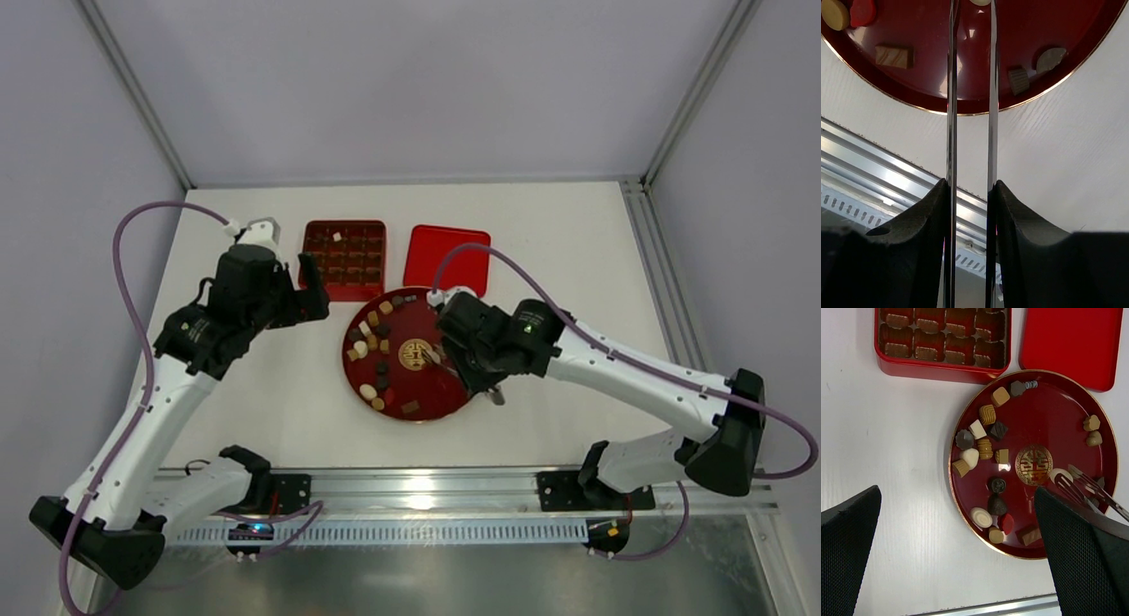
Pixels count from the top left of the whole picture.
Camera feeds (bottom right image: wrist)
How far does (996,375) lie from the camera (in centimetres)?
36.1

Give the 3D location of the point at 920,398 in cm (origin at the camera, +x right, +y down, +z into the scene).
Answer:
(-8.3, -9.6, 37.5)

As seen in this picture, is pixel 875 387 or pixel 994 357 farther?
pixel 994 357

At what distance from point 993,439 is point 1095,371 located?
0.235 m

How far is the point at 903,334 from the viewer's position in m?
0.353

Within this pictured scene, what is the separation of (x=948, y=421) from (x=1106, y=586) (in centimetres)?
33.4

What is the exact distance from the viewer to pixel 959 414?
15.50 inches

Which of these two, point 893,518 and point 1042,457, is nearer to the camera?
point 893,518

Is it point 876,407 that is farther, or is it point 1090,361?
point 1090,361

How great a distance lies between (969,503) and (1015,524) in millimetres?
85

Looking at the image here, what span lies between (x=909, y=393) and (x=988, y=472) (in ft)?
0.563

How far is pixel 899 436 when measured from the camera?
367 millimetres

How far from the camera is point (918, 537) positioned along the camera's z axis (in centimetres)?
37.4

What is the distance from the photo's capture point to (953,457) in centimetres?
37.7

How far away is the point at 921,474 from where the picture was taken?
0.376m

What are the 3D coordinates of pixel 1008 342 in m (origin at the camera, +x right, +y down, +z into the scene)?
(0.048, -0.169, 0.359)

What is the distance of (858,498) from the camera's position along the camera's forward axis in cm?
11.9
